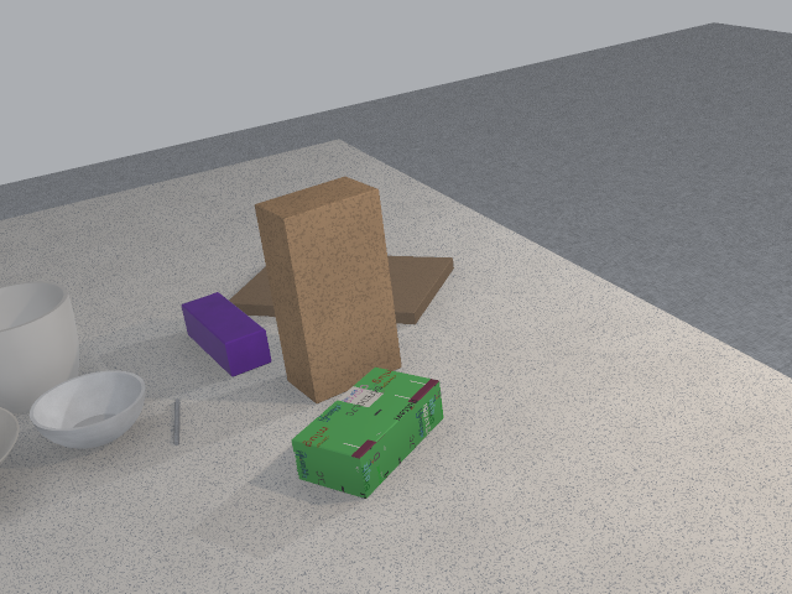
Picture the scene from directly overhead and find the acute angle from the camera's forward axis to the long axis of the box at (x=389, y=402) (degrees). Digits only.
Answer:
35
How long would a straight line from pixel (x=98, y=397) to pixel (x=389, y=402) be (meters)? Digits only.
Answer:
0.270
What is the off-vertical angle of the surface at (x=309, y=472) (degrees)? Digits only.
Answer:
0
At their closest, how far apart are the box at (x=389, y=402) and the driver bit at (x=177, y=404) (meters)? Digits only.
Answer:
0.119
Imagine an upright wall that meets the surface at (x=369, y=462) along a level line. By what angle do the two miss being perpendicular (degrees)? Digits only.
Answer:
90
